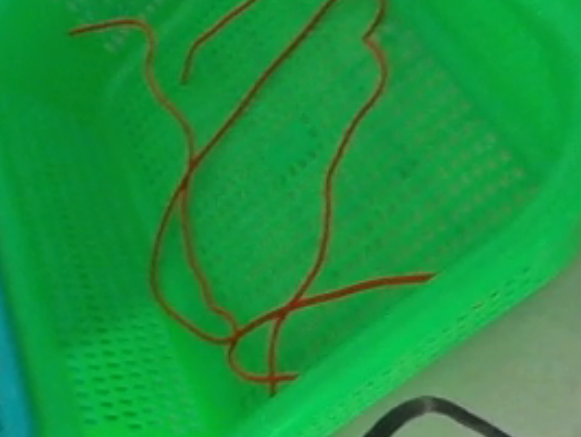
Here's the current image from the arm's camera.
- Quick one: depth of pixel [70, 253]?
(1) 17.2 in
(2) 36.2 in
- 1
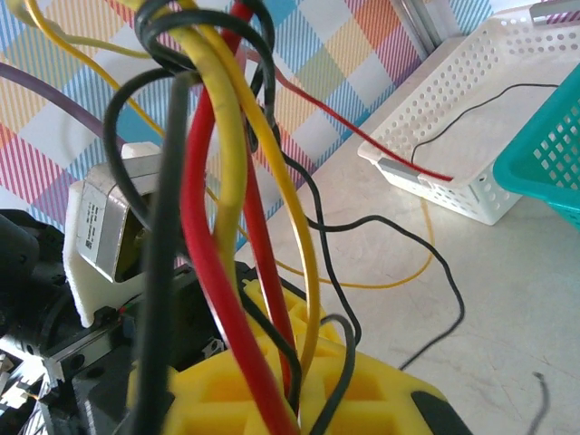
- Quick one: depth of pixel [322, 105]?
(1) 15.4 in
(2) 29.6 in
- 2
